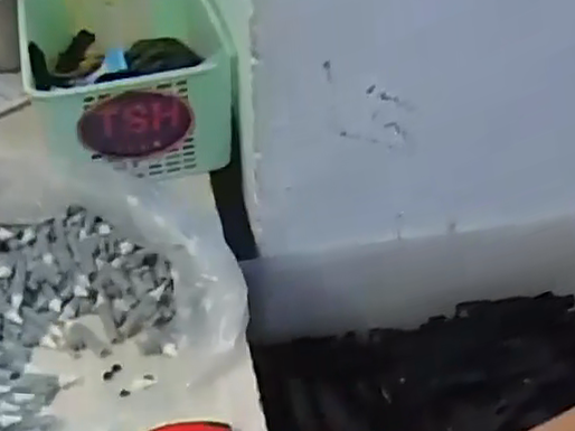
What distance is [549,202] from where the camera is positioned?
794 millimetres

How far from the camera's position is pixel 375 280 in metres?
0.778

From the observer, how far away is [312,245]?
2.436 ft

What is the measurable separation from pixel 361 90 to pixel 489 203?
0.189 metres

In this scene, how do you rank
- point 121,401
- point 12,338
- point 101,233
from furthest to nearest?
point 101,233, point 12,338, point 121,401

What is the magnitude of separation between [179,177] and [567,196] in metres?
0.369

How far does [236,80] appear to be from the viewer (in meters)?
0.712

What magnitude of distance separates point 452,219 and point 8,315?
42.6cm

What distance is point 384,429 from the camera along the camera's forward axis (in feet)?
2.349

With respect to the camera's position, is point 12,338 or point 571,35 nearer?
point 12,338

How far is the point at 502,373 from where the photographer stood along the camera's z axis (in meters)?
0.730

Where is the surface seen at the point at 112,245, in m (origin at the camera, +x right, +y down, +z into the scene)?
(-0.144, 0.024, 0.628)

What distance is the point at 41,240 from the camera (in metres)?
0.646

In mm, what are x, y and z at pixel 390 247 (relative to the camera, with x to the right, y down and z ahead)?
(96, 33, 766)

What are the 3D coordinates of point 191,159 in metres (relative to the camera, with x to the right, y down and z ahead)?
(-0.091, -0.052, 0.734)

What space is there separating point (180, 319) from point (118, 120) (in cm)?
20.9

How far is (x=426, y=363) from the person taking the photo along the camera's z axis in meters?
0.742

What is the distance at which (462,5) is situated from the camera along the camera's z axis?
27.32 inches

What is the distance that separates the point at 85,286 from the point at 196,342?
110mm

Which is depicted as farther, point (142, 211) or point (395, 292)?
point (395, 292)

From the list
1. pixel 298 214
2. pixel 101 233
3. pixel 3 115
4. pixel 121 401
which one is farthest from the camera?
pixel 3 115

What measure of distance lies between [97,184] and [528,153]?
0.399 metres

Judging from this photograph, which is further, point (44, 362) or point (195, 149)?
point (195, 149)
